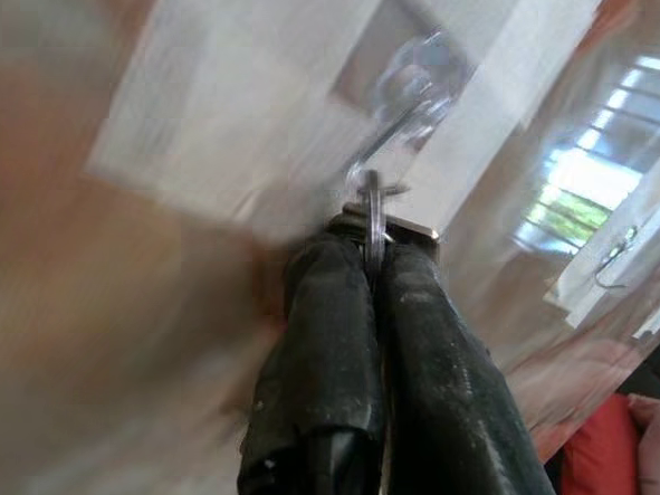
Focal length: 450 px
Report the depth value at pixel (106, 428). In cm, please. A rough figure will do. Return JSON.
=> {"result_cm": 10}
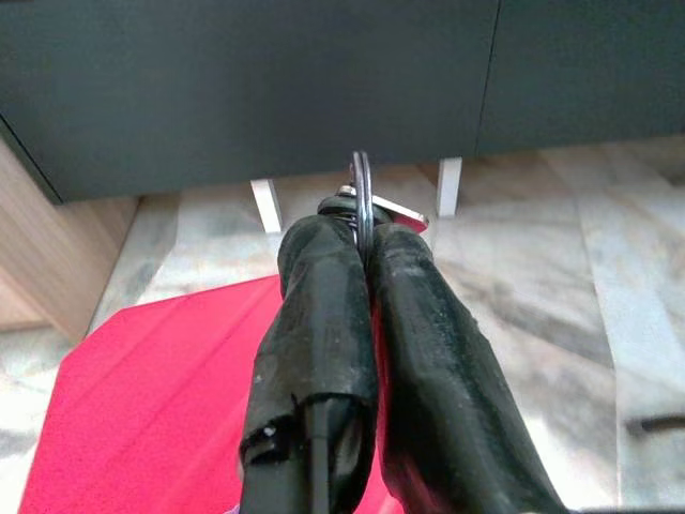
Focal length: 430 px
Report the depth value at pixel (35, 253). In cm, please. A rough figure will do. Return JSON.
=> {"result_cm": 73}
